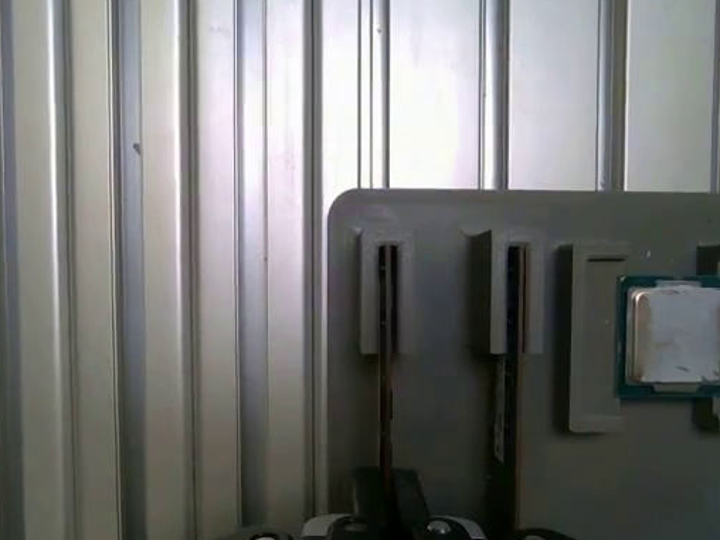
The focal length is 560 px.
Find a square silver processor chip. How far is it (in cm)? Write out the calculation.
Pixel: (679, 321)
Opposite edges: (675, 387), (680, 282)
Size in pixels = √((680 − 675)² + (387 − 282)²) = 105 px
Actual size ≈ 3.2 cm
Depth = focal length × actual size / size in pixels = 560 × 3.2 / 105 = 17.1 cm
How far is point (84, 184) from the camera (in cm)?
17.8
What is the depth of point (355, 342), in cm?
17.7
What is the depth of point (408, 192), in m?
0.176
